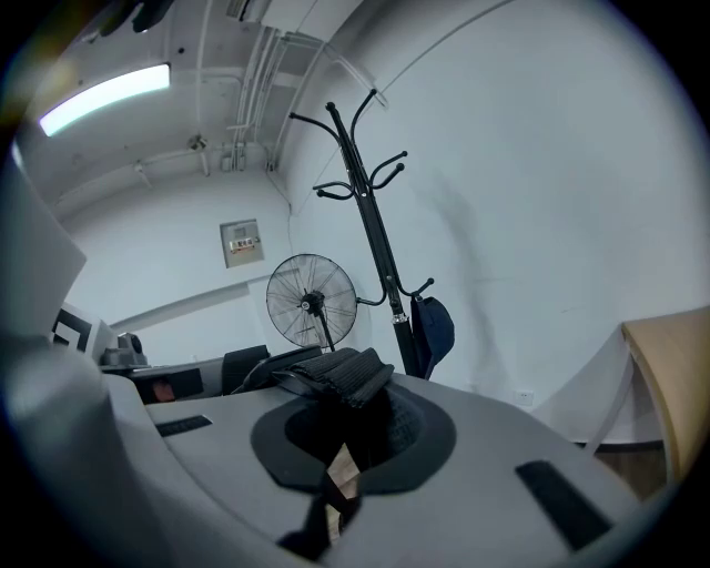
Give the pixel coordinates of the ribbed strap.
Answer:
(333, 376)

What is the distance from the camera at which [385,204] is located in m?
0.942

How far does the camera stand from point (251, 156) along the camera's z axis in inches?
70.85

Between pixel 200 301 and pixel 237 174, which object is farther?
pixel 237 174

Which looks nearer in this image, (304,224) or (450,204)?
(450,204)

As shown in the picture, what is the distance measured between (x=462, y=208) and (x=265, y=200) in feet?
8.007

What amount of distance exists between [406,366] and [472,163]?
0.830m

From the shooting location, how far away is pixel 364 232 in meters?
1.166

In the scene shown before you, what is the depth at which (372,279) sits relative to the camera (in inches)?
48.27

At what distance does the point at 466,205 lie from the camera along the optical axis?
60.2 cm

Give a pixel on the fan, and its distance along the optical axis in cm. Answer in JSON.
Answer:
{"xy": [312, 303], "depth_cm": 140.8}

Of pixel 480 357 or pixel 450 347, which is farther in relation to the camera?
pixel 480 357

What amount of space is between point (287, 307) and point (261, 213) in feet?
4.858

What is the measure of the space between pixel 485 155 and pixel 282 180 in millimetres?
2648

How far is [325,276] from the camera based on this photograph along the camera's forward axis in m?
1.327

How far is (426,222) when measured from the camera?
0.771 metres

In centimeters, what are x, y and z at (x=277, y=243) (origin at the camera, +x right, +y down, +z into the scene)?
(-107.3, -55.5, 212.5)

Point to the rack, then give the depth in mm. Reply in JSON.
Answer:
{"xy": [378, 243], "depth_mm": 477}

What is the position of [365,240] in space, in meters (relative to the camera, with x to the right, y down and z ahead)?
(0.062, -0.315, 1.175)

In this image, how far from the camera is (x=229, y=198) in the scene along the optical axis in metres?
1.810
